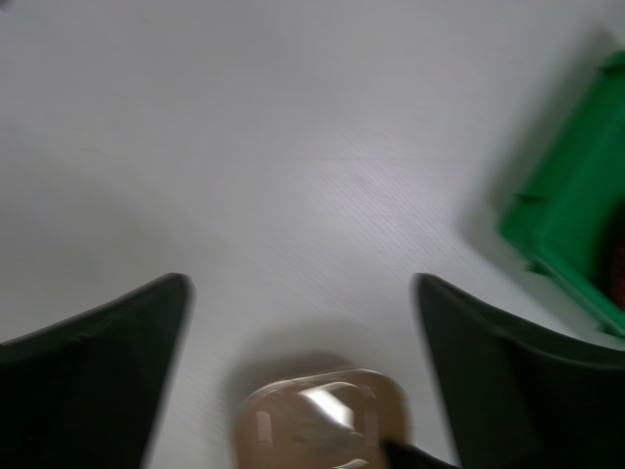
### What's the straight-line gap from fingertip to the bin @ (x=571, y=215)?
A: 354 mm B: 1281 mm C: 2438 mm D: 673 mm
A

